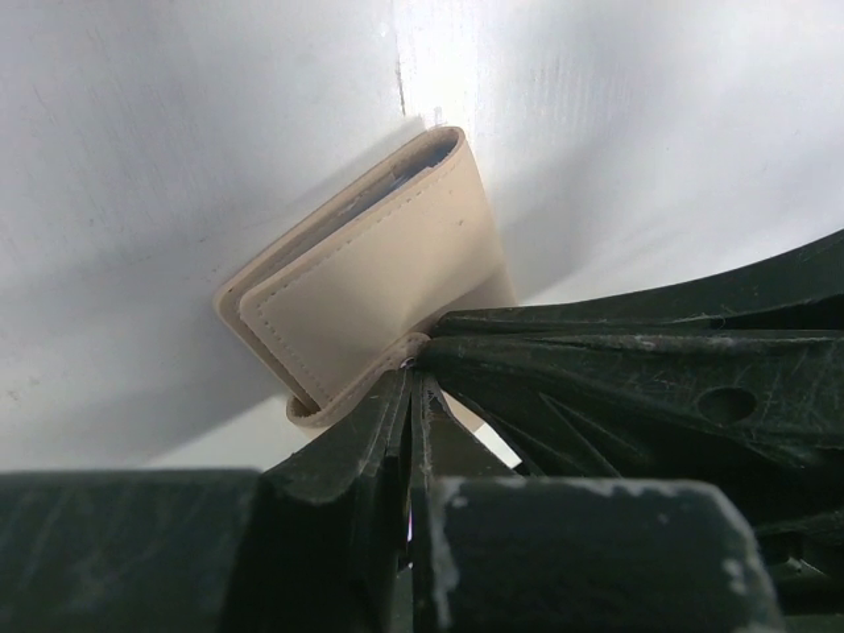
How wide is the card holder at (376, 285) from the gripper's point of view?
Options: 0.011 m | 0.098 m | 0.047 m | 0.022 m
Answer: 0.047 m
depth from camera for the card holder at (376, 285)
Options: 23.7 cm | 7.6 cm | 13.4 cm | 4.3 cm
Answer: 13.4 cm
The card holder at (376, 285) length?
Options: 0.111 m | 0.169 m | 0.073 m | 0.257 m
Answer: 0.073 m
